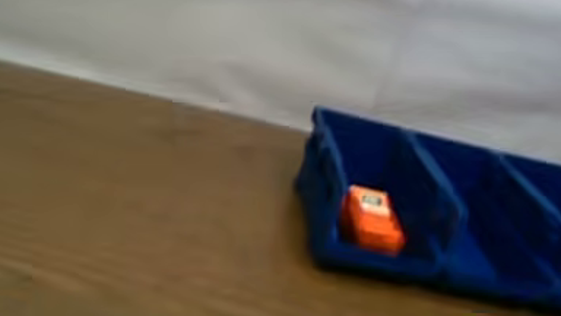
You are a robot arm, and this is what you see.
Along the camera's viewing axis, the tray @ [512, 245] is 46.1 cm out.
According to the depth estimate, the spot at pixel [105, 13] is 54.1 cm from the camera.
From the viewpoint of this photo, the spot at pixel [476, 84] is 61.6 cm away.
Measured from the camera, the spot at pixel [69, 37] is 54.9 cm away.
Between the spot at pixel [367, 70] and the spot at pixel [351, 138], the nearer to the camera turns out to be the spot at pixel [351, 138].
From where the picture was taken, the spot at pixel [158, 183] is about 45.4 cm away.
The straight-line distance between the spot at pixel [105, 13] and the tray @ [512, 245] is 48.9 cm.
